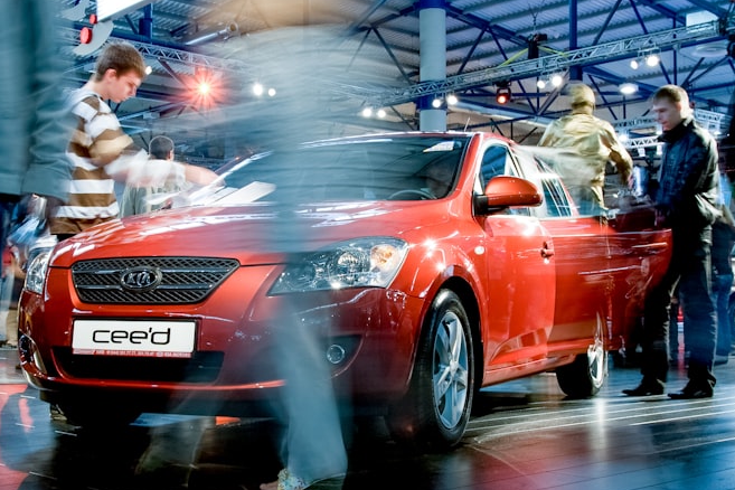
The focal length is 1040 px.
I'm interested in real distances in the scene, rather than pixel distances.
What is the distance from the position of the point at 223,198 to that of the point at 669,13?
17742 mm

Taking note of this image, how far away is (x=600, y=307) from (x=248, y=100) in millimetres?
3327

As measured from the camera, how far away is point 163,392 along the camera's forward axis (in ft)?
11.6

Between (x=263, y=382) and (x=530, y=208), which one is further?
(x=530, y=208)

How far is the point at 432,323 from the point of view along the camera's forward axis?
383 cm

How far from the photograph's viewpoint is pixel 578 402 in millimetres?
5870

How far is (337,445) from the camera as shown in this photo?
124 inches

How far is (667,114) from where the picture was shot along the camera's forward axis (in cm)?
607

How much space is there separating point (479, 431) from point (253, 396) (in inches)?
61.2

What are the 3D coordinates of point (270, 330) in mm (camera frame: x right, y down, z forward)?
(-322, 283, 3420)

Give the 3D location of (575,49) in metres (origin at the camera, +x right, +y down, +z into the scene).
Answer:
(3.55, -3.34, 18.15)

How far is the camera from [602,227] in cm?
588

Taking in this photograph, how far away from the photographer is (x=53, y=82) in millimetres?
2672

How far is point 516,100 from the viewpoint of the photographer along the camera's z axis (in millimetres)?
26654

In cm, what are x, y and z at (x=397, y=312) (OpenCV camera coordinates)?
(10, 24, 363)

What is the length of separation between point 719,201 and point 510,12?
1551 cm

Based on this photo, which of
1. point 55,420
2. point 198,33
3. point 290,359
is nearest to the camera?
point 290,359

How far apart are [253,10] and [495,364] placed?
2.01 m

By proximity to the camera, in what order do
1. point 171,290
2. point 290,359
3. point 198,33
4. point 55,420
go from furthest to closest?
point 198,33
point 55,420
point 171,290
point 290,359

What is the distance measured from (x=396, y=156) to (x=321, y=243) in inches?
51.2

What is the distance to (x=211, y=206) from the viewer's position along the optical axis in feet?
14.1

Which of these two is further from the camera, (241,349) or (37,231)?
(37,231)

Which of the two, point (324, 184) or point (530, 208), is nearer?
point (324, 184)
